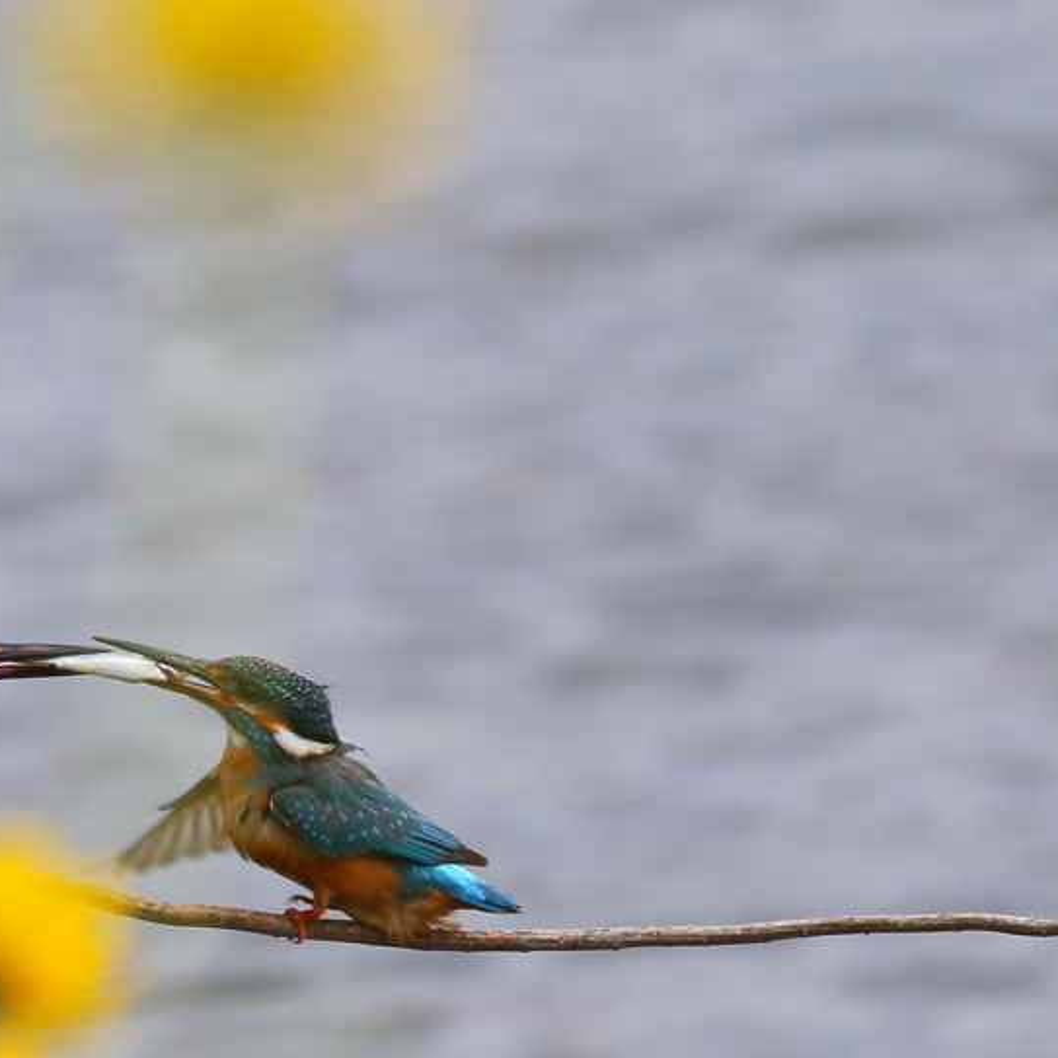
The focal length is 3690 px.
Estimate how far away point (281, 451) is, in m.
0.558
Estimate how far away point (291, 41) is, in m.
0.516
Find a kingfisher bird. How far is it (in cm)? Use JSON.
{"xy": [301, 803], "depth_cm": 118.3}
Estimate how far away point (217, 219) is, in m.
0.543
